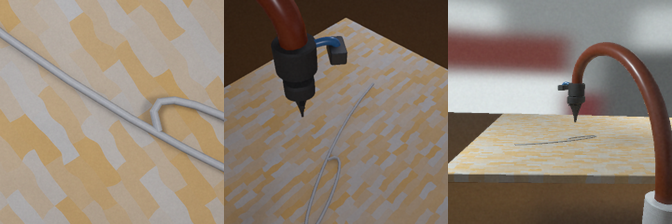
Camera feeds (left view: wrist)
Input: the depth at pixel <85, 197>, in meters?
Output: Approx. 0.243m.
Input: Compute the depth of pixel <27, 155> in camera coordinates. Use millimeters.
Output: Approx. 239mm.
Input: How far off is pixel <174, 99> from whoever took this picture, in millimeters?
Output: Approx. 237mm.
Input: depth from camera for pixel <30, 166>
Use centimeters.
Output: Approx. 24.0cm.
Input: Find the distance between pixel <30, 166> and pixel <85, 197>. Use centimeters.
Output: Approx. 5.1cm.
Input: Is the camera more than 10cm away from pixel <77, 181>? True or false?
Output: True.
